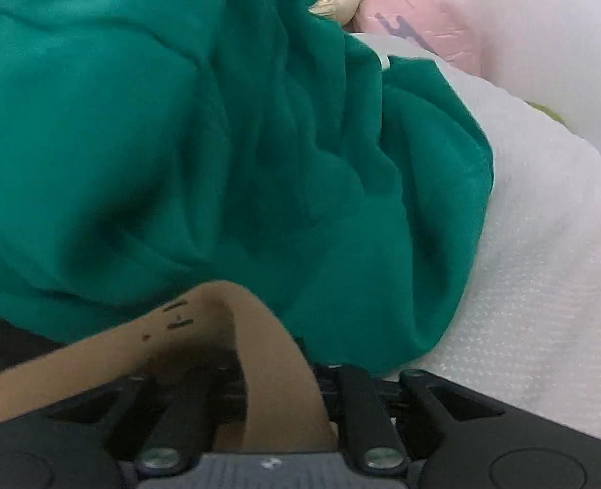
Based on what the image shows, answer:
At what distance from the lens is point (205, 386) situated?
8.1 centimetres

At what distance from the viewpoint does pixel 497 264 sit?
22.1 centimetres

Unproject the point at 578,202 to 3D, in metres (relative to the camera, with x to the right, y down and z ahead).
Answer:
(0.224, -0.037, 0.243)

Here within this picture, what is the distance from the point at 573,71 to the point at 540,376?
1404 millimetres

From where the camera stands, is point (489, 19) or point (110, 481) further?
point (489, 19)

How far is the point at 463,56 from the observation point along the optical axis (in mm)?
1050

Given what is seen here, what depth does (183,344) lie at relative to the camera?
0.306ft

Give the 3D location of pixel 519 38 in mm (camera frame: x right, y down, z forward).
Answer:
(868, -816, 1144)

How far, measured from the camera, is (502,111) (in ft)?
1.140

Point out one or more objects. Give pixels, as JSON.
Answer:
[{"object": "green garment", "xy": [165, 146]}]

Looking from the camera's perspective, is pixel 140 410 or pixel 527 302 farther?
pixel 527 302

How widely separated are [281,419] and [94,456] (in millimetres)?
42

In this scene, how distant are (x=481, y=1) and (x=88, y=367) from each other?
1.738 meters

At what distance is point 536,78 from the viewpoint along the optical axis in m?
1.170

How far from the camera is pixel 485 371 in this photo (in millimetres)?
177

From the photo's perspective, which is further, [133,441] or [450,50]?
[450,50]

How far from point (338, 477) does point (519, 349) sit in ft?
0.579

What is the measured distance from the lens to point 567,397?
156mm
